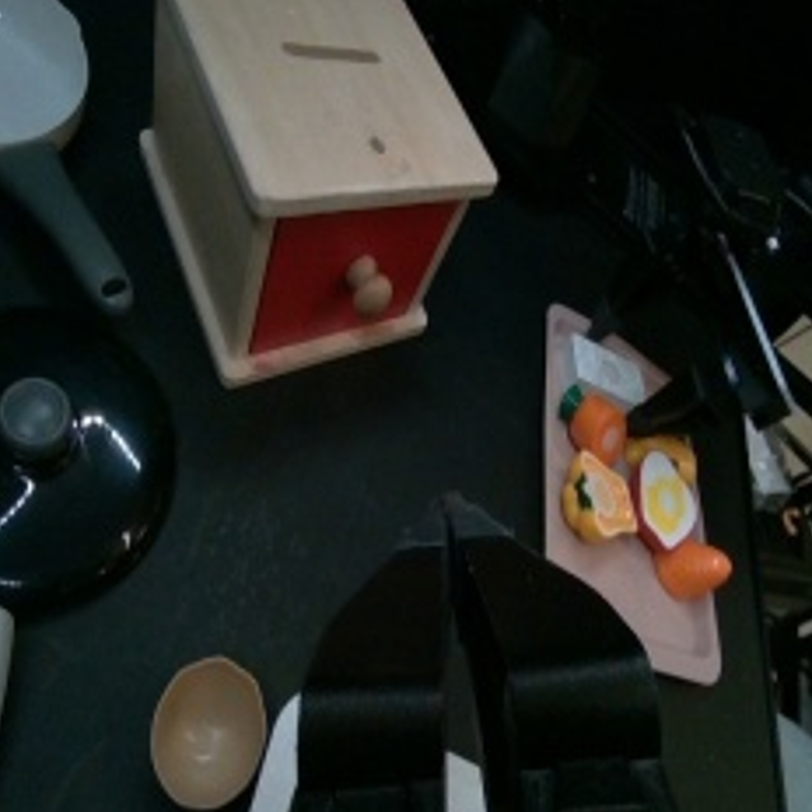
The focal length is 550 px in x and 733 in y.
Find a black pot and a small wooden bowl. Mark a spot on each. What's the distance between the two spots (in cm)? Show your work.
Black pot: pixel (57, 460), depth: about 22.6 cm
Small wooden bowl: pixel (215, 729), depth: about 21.9 cm
Gap in the image plane: about 10.6 cm
Depth gap = 22.6 - 21.9 = 0.7 cm
Straight-line distance = sqrt(gap in the image plane^2 + depth gap^2) = sqrt(10.6^2 + 0.7^2) = 10.6 cm
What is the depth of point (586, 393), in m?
0.41
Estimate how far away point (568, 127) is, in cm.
51.6
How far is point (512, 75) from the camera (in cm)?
49.5
